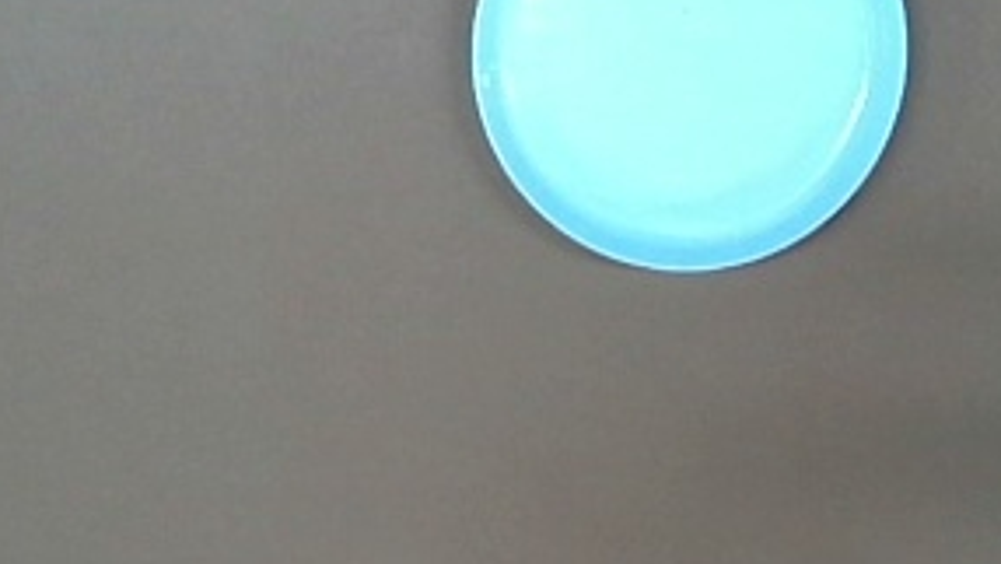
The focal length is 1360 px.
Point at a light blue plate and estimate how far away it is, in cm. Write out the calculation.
Location: (691, 8)
Opposite edges: (474, 52), (904, 52)
Span in pixels = 904 - 474 = 430 px
Physical span: about 18.5 cm
Distance = focal length * physical span / span in pixels = 1360 * 18.5 / 430 = 58.5 cm
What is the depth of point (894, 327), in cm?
61.8
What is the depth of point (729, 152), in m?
0.599
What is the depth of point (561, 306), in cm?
62.3
